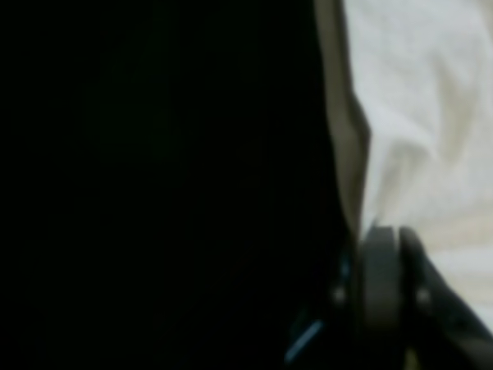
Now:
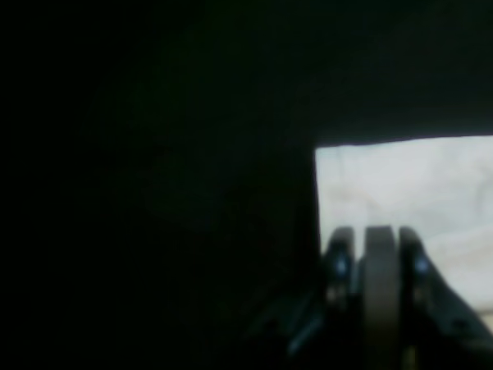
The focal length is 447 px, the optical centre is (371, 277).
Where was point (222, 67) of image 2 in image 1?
out of view
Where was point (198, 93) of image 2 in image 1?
out of view
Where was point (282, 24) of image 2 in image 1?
out of view
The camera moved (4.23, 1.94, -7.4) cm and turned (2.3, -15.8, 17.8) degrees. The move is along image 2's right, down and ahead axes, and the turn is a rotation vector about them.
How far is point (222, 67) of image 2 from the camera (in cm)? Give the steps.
In image 1: out of view, so can't triangulate
Estimated depth ≈ 18.5 cm
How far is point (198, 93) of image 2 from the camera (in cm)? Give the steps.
In image 1: out of view, so can't triangulate
Estimated depth ≈ 18.5 cm
